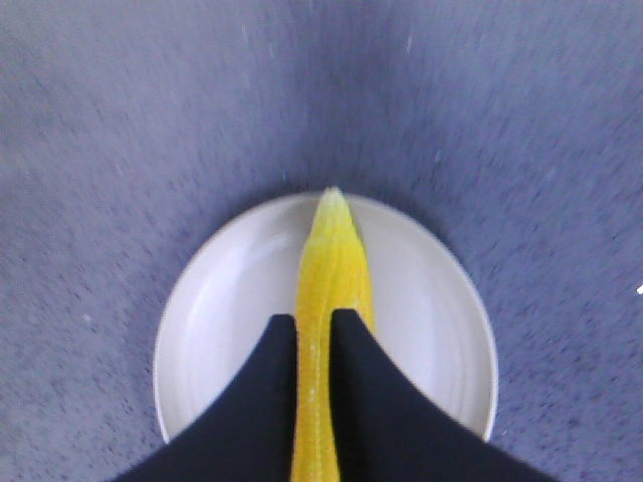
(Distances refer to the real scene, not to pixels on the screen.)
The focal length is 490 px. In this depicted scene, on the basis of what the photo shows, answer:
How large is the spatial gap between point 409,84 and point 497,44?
0.064 m

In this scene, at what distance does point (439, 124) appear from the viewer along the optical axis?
328 mm

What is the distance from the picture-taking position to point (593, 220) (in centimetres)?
30.0

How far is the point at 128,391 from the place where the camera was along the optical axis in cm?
31.5

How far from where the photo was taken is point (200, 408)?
297 mm

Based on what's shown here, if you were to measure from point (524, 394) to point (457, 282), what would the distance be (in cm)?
7.3

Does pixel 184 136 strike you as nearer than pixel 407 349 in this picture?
No

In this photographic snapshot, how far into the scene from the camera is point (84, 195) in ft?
1.159

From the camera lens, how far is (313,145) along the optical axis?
1.109 ft

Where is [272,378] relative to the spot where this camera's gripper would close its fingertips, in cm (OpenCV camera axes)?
(-0.7, -0.3, -3.6)

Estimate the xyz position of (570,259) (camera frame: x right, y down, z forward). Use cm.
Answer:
(15.3, 2.4, 29.6)

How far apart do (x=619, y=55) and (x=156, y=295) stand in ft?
1.111

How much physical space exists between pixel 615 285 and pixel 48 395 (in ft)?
1.162

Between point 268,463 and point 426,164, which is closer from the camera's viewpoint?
point 268,463

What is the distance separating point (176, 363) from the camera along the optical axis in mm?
296

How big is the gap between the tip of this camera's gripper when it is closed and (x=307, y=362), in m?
0.136

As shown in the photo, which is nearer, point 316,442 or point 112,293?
point 316,442

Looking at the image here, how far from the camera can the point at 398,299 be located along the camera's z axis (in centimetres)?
29.4

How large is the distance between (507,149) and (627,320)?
121 mm

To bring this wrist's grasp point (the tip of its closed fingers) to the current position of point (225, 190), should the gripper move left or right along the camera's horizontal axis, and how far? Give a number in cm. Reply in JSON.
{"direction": "left", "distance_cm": 6.0}

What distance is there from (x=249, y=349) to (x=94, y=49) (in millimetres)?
260

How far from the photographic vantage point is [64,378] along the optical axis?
322 mm

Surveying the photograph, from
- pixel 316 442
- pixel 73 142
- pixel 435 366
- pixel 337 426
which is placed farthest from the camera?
pixel 73 142

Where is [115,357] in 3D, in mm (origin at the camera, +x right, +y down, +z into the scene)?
(-127, 90, 321)

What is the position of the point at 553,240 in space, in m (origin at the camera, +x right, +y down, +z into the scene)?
(0.145, 0.013, 0.300)

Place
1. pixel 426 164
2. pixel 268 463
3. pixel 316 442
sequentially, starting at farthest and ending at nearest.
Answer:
pixel 426 164
pixel 316 442
pixel 268 463

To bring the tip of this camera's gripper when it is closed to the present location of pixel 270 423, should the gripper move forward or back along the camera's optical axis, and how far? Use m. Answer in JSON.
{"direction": "back", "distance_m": 0.049}
